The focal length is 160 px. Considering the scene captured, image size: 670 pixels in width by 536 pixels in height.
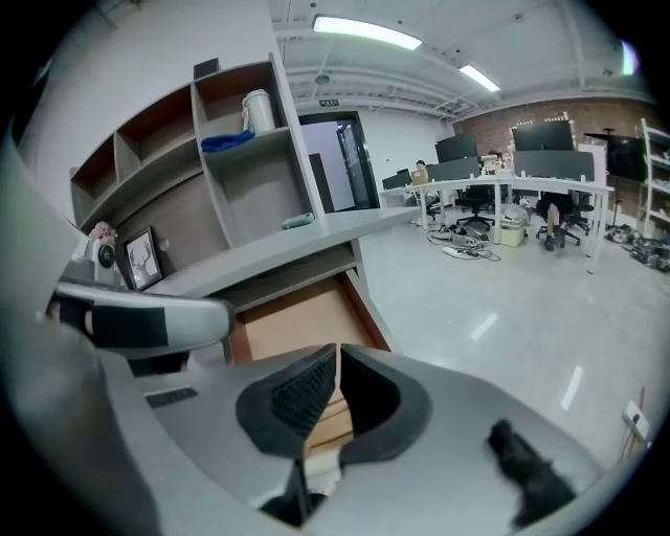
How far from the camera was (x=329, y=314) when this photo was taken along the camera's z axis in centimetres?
23.6

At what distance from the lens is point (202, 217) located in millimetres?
429

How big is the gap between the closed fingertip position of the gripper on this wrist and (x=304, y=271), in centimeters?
10.7

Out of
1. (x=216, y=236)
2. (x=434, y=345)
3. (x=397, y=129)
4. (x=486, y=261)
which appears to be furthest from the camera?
(x=397, y=129)

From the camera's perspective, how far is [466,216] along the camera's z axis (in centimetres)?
244.3

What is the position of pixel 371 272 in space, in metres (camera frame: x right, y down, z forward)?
(0.343, 0.046, 1.639)

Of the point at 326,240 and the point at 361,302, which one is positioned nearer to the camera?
the point at 326,240

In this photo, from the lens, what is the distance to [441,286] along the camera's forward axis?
1099mm

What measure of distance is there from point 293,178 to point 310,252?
0.480 meters

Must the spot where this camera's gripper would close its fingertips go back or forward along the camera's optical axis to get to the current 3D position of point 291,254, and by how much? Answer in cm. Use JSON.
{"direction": "forward", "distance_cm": 3.1}

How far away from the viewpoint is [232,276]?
124mm

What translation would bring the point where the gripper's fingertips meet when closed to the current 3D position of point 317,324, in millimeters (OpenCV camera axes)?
(-24, 31, 122)

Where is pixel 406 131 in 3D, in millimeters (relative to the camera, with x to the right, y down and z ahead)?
(1616, -3250, 2879)

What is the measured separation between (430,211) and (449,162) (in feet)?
4.852

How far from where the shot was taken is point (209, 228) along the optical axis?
449mm

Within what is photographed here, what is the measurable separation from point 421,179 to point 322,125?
268.6 cm

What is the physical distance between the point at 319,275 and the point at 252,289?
0.085 m

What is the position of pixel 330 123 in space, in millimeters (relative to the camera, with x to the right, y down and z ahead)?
(-192, -3404, 2928)

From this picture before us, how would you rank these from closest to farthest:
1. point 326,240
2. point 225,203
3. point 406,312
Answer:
point 326,240 < point 225,203 < point 406,312

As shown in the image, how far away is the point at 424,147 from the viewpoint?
3091 millimetres

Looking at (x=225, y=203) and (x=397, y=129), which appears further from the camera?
(x=397, y=129)

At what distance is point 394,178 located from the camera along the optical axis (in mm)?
2691

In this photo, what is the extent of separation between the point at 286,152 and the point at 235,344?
1.897ft

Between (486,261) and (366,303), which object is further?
(486,261)

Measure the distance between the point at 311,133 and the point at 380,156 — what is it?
1662 mm

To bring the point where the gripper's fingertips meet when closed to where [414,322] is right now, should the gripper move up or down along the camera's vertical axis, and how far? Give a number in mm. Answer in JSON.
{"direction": "down", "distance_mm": 280}

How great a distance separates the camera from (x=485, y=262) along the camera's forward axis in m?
1.163
